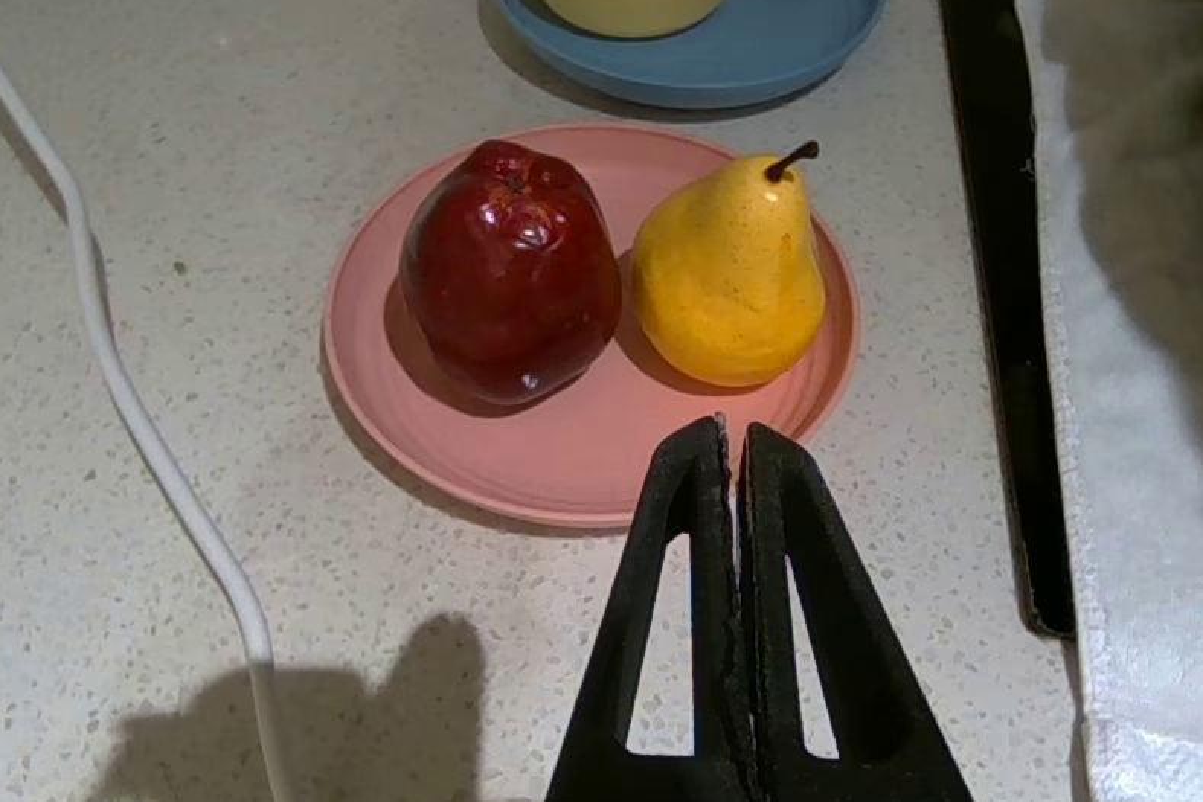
Nudge the yellow pear a little leftward in the picture: are the red apple and the yellow pear then closer together or further apart?
[A] closer together
[B] further apart
Answer: [A] closer together
Turn this photo 90° to the right: does the yellow pear end up above or below the red apple?
[A] below
[B] above
Answer: [A] below
